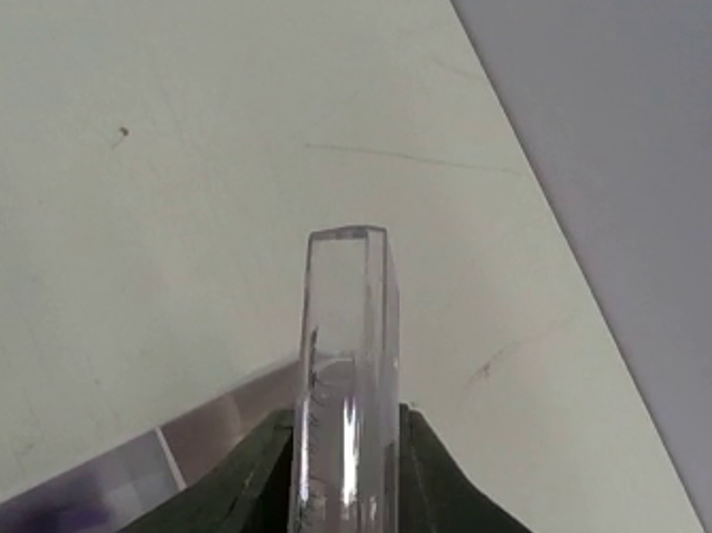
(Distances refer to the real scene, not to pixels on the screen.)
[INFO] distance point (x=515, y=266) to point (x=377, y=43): 11.7 cm
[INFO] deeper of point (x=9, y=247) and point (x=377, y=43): point (x=377, y=43)
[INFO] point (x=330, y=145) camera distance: 35.8 cm
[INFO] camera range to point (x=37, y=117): 32.3 cm
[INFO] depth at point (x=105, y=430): 29.4 cm
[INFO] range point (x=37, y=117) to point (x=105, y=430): 12.2 cm
